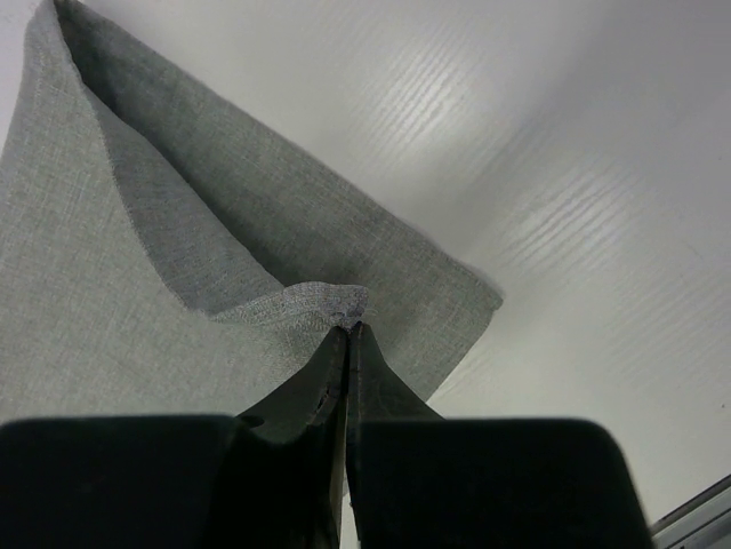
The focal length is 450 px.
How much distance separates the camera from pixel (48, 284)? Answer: About 24.9 cm from the camera.
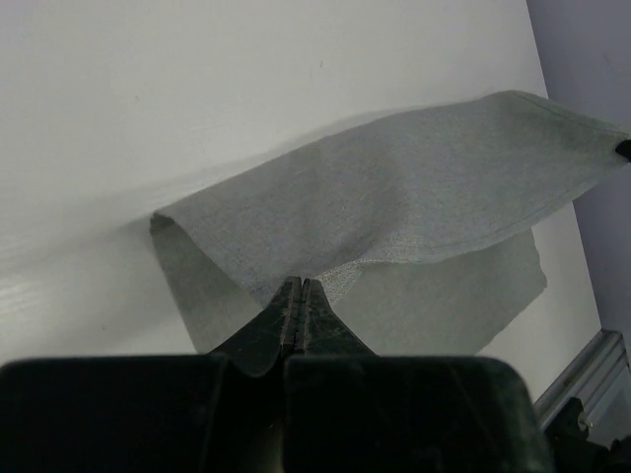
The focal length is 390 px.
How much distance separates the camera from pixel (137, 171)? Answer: About 28.4 cm from the camera.
